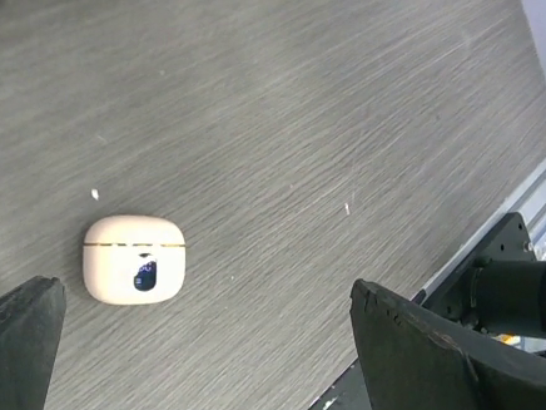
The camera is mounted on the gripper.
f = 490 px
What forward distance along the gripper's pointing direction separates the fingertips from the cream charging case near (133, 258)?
around 6.2 cm

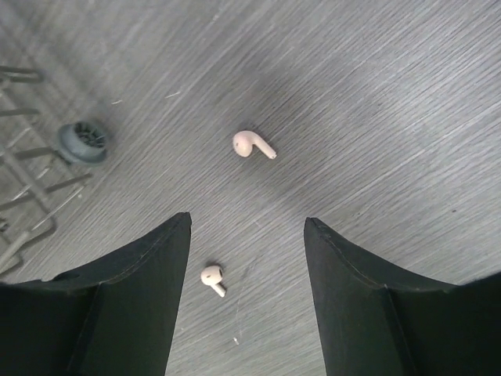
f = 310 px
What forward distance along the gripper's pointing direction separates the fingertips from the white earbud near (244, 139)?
around 7.6 cm

